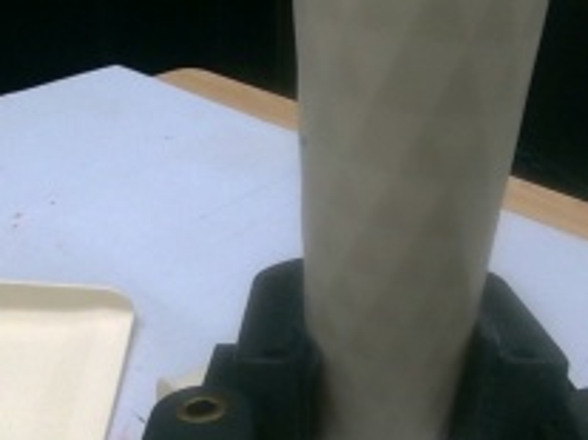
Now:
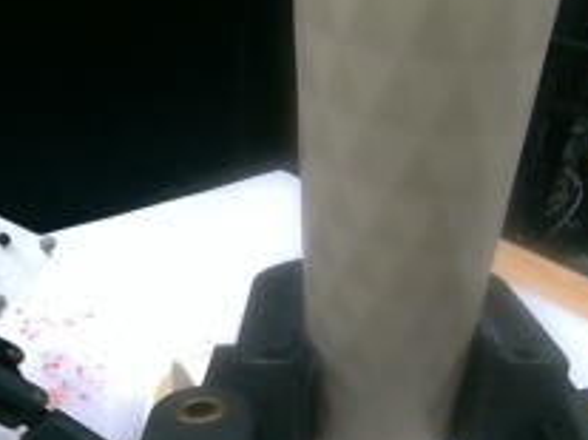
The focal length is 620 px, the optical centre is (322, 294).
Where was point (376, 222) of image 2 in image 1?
moved
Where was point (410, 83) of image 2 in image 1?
moved
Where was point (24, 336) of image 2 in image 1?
out of view
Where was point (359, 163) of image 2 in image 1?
moved
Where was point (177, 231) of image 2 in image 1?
out of view
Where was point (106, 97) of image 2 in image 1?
out of view
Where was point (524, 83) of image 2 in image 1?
on the gripper
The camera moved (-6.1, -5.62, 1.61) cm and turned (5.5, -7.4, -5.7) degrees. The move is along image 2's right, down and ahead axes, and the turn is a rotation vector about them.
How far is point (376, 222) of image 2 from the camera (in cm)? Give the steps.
Same point in image 1: it moved, so can't triangulate
Estimated depth ≈ 6.8 cm
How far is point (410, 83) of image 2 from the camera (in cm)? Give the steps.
Same point in image 1: it moved, so can't triangulate
Estimated depth ≈ 5.8 cm
